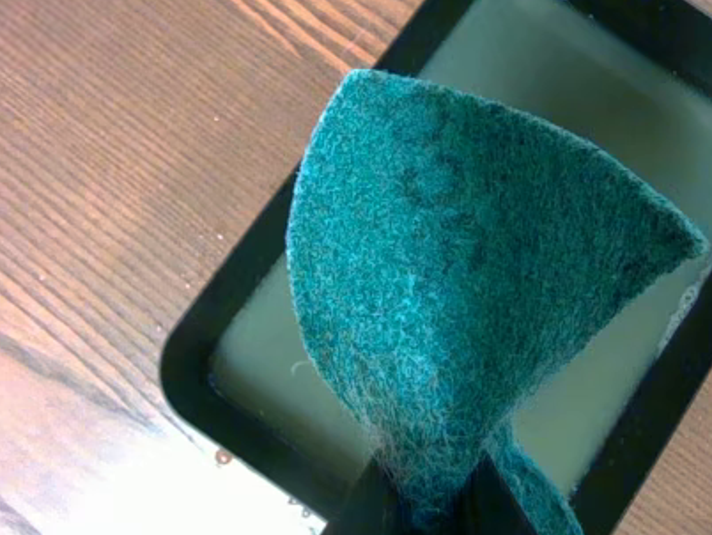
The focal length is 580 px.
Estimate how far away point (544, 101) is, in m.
0.284
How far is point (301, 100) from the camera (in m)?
0.277
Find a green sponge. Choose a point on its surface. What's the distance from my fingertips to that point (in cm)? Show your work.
Where the fingertips would meet: pixel (423, 479), depth ≈ 9.5 cm
Green sponge: pixel (482, 238), depth ≈ 8.2 cm
Ahead = object depth - fingertip depth = 8.2 - 9.5 = -1.3 cm
Right of the fingertips ≈ 0.8 cm
Down from the fingertips ≈ -3.9 cm
Straight-line distance = √(ahead² + right² + down²) = √((-1.3)² + 0.8² + (-3.9)²) = 4.2 cm
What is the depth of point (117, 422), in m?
0.254
